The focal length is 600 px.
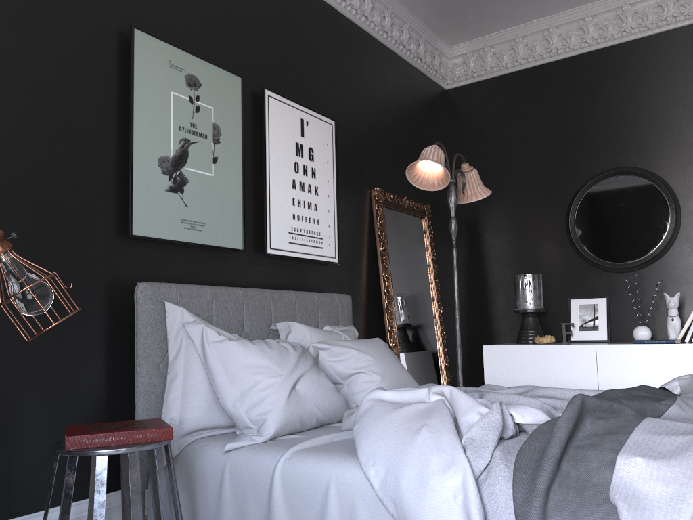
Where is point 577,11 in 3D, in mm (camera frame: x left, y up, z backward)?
(-2104, 2373, -5462)

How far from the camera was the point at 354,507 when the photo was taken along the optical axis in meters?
2.07

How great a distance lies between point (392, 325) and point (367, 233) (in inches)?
29.8

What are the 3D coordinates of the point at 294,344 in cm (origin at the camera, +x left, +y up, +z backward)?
(27, -38, -314)

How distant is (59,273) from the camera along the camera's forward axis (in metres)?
2.64

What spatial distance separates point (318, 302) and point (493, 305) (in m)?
2.52

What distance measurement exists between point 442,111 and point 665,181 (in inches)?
87.6

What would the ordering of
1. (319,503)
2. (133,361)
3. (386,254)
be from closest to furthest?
1. (319,503)
2. (133,361)
3. (386,254)

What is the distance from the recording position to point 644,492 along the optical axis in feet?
5.06

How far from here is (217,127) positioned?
3439 millimetres

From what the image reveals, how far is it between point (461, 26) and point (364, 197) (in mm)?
2216

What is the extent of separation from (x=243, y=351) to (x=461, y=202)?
8.81ft

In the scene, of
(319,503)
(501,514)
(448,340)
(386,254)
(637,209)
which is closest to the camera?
(501,514)

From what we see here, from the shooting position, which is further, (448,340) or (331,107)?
(448,340)

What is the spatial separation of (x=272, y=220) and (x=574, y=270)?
3.04m

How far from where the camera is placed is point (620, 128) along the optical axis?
208 inches

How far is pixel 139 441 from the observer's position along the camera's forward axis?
2.09 meters

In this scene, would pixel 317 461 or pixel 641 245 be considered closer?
pixel 317 461

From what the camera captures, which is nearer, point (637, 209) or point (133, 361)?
point (133, 361)

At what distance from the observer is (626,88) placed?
5.29 metres

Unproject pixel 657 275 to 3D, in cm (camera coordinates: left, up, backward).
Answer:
(-262, -3, -505)

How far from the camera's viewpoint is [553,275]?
5534mm

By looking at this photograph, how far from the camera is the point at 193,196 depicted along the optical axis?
10.7 feet
